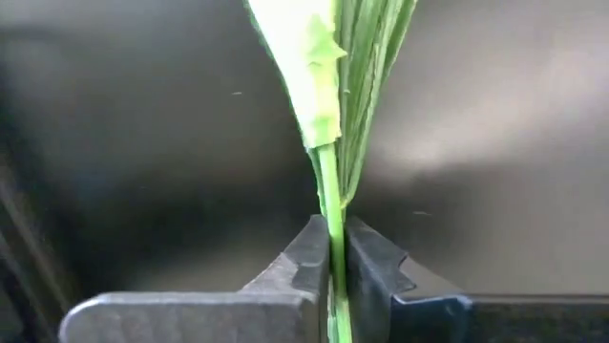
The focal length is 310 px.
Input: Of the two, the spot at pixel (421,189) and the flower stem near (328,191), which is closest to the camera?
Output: the flower stem near (328,191)
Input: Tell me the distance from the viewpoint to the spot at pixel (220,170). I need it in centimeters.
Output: 11.9 centimeters
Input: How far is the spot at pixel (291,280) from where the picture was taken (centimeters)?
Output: 6.2 centimeters
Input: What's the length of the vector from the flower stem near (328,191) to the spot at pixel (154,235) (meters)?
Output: 0.078 meters
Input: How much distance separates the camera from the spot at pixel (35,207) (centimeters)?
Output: 12.0 centimeters
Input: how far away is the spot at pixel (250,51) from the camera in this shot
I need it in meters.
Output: 0.115 meters
